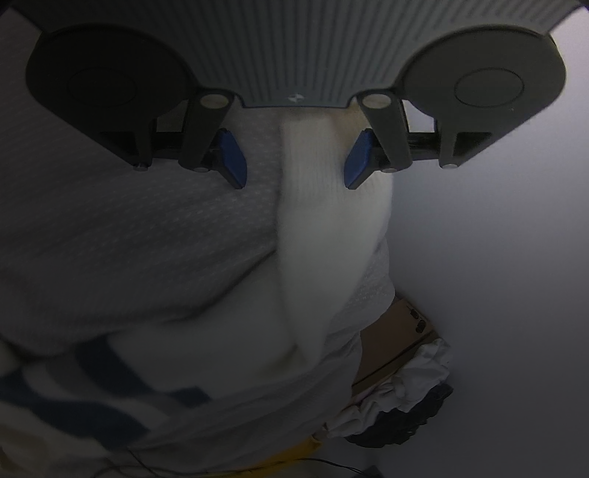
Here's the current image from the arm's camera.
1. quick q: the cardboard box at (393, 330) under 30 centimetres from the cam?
No
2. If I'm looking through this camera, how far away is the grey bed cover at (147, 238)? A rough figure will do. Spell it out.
Fifteen centimetres
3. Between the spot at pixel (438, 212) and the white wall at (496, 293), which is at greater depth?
The spot at pixel (438, 212)
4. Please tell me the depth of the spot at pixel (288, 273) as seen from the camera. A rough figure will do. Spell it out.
Twenty centimetres
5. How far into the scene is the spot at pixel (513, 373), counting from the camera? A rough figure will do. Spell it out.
Fifty-one centimetres
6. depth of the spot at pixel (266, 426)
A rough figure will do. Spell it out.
Thirty-nine centimetres
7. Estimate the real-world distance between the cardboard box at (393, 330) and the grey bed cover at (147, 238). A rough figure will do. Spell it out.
Seventy-five centimetres
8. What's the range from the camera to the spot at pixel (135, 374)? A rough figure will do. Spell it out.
Eighteen centimetres
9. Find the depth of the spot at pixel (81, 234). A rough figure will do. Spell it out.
Thirteen centimetres
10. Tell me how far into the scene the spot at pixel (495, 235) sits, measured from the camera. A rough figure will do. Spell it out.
Fifty-four centimetres
